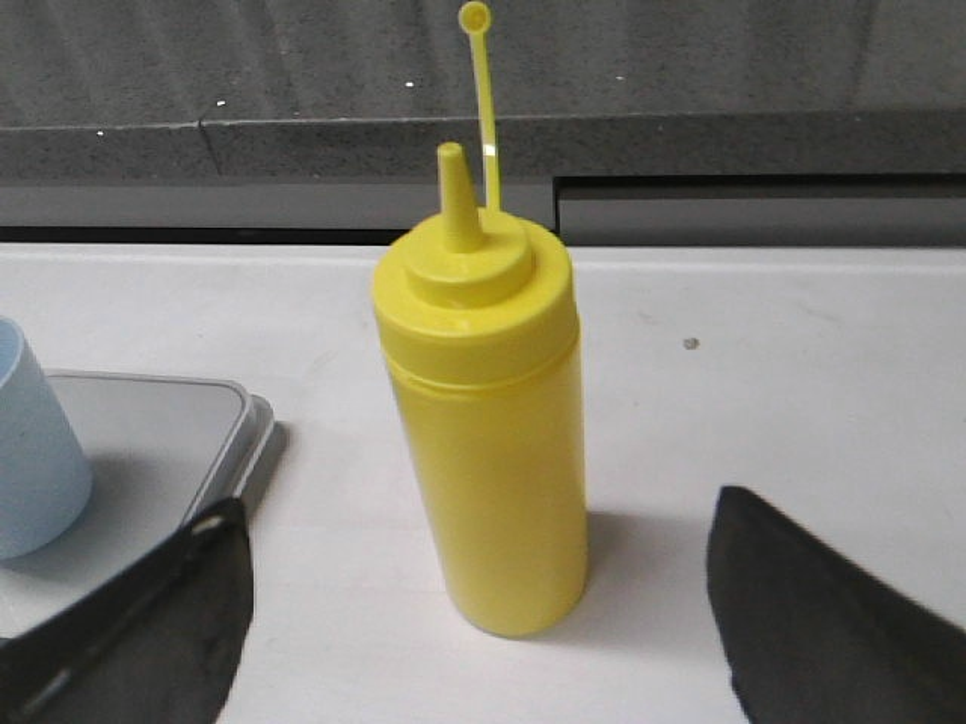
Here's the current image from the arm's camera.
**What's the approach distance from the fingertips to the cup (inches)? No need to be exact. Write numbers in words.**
Six inches.

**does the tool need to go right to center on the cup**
No.

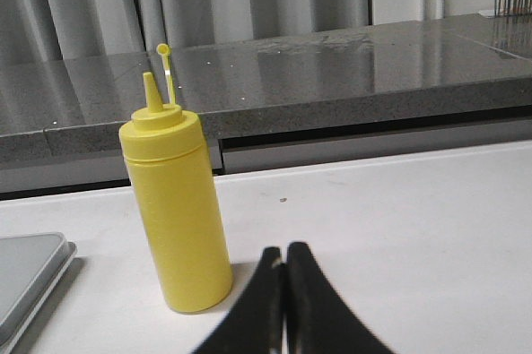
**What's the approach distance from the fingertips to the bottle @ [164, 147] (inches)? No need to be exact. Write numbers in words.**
Eight inches.

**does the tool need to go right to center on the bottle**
No.

